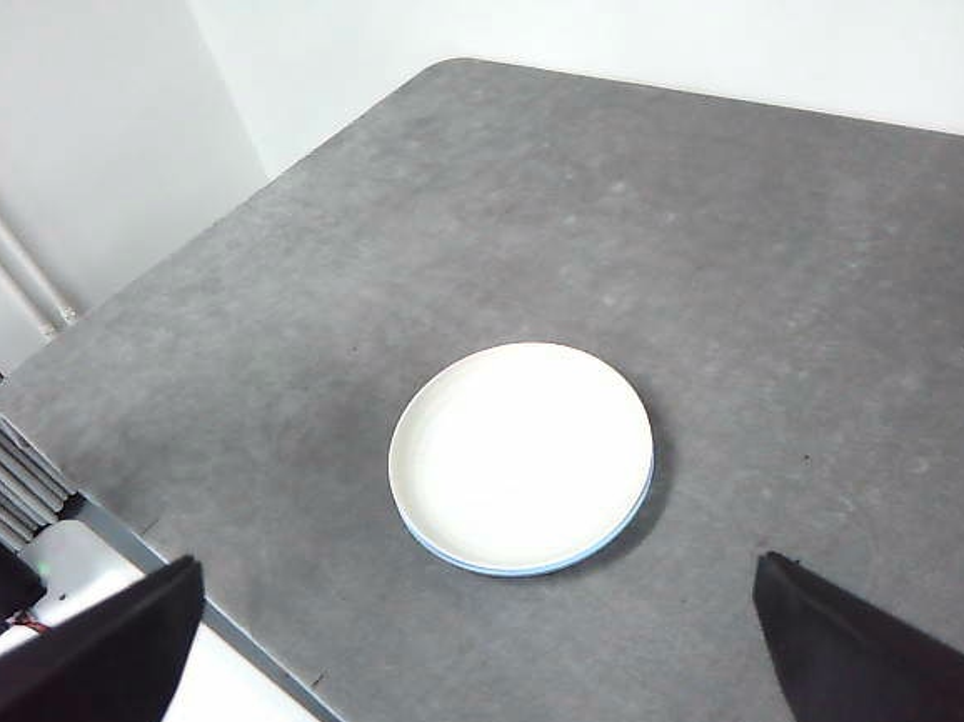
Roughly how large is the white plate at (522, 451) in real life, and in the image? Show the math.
True span ~ 20.4 cm
Edges: (389, 459), (652, 459)
Span in pixels = 652 - 389 = 263 px
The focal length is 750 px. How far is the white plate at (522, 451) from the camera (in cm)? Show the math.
Depth = focal length * true span / span in pixels = 750 * 20.4 / 263 = 58.2 cm
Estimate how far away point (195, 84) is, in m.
1.46
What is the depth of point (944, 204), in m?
0.68
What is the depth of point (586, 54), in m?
0.95
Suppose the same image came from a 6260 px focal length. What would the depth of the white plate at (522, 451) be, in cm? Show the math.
Depth = focal length * true span / span in pixels = 6260 * 20.4 / 263 = 485.6 cm
